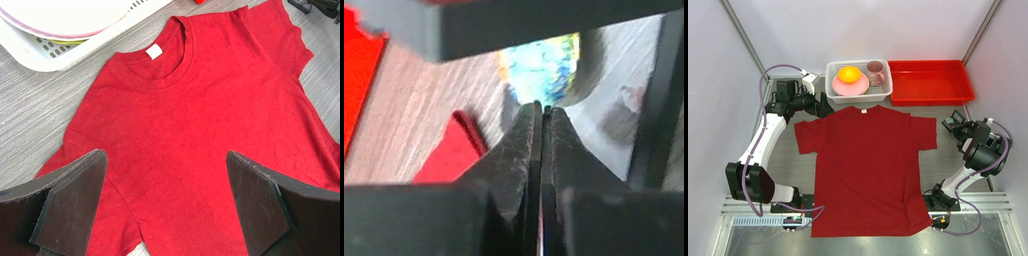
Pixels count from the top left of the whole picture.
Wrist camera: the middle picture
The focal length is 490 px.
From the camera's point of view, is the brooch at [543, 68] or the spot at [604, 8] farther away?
brooch at [543, 68]
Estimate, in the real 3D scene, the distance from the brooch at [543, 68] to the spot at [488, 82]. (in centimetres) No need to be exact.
6
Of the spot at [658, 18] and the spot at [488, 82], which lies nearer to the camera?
spot at [658, 18]
